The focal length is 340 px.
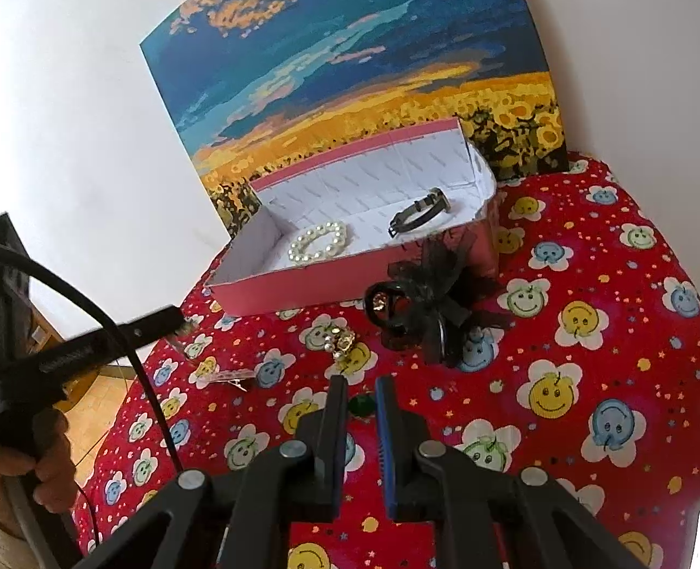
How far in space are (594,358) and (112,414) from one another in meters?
1.957

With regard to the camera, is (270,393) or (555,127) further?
(555,127)

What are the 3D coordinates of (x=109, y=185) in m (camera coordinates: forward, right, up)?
(0.594, -0.551, 0.232)

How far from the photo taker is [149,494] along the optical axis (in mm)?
207

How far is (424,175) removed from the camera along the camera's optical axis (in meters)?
0.368

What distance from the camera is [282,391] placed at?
0.245 meters

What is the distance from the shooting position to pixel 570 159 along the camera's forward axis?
1.084 feet

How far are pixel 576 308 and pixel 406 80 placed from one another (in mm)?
291

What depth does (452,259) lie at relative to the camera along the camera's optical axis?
0.214 meters

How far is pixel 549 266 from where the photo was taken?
22.3cm

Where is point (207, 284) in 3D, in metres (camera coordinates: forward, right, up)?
(0.337, -0.153, 0.001)

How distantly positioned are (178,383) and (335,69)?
0.390 metres

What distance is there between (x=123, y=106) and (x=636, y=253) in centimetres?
77.4

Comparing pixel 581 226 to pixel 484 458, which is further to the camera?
pixel 581 226

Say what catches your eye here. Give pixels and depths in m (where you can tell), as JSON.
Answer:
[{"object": "pink hair clip", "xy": [230, 378], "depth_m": 0.268}, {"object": "green gem", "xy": [361, 405]}]

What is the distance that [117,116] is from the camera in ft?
1.553

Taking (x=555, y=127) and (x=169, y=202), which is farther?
(x=169, y=202)

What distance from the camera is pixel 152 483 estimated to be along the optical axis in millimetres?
215
